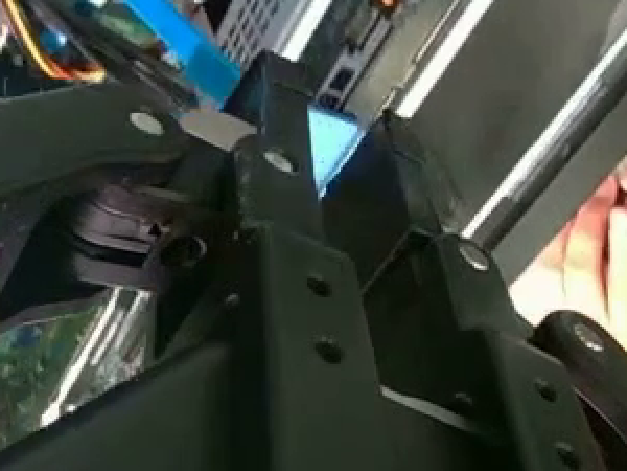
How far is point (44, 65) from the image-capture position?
0.996 feet

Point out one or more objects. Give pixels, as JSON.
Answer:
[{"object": "small blue connector", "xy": [337, 145]}]

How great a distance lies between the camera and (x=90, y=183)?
0.099 metres

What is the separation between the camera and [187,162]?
0.116m

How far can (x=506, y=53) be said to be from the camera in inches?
11.65

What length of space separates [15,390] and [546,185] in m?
0.340

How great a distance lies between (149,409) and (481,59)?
258 millimetres

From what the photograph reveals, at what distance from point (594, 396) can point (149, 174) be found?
65mm

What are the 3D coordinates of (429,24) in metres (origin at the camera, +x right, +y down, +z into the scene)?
(0.032, -0.058, 0.226)

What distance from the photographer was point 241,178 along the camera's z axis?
0.111 meters

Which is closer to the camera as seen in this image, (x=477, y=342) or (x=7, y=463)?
(x=7, y=463)

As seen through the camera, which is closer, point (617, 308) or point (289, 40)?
point (289, 40)

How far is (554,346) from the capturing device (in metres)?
0.120

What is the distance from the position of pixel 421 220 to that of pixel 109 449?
0.077 metres

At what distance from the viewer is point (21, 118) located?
0.096 m

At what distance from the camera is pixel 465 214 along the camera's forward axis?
0.904ft

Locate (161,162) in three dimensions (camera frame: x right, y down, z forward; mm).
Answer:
(-20, -10, 108)

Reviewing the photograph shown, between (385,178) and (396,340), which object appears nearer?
(396,340)
